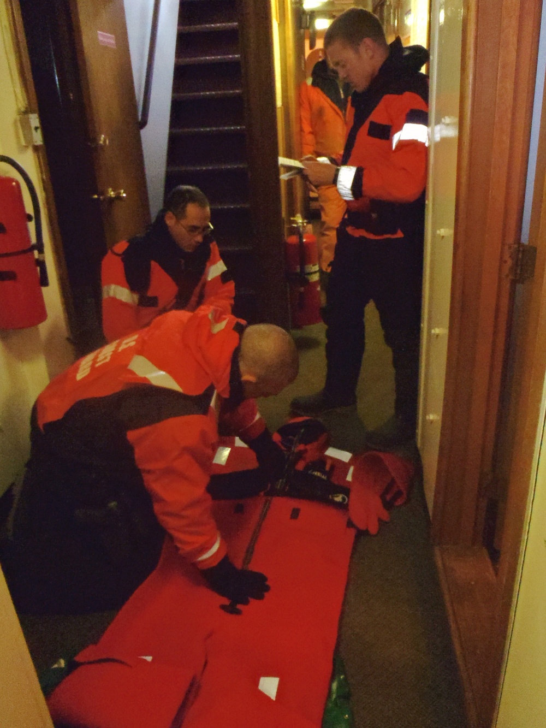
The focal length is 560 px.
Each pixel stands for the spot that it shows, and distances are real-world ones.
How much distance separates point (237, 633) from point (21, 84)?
1.93 metres

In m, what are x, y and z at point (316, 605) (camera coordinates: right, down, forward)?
(0.12, 0.64, 1.49)

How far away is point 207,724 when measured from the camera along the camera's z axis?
44.3 inches

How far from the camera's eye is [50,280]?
225 cm

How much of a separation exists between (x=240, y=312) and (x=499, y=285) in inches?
88.8

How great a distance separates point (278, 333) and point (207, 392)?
0.80 ft

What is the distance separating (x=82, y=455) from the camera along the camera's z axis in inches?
59.4

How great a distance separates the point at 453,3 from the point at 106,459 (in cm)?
146

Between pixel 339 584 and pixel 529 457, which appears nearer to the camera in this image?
pixel 529 457

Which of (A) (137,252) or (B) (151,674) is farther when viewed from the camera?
(A) (137,252)

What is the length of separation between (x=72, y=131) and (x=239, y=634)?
3035 millimetres

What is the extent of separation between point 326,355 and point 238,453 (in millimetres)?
675

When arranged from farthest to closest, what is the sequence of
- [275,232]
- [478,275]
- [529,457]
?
[275,232], [478,275], [529,457]

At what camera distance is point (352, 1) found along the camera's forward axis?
693 cm

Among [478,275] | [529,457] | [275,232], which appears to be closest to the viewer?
[529,457]

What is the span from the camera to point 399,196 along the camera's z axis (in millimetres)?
1950

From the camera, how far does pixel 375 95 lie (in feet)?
6.59

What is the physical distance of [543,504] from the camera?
79 centimetres

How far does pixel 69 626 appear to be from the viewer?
1539 millimetres

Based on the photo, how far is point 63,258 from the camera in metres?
2.34

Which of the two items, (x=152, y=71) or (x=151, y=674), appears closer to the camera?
(x=151, y=674)

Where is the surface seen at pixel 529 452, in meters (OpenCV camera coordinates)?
(0.39, 0.13, 0.84)

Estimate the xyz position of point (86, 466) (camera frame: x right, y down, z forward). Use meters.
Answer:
(-0.51, 0.28, 1.52)
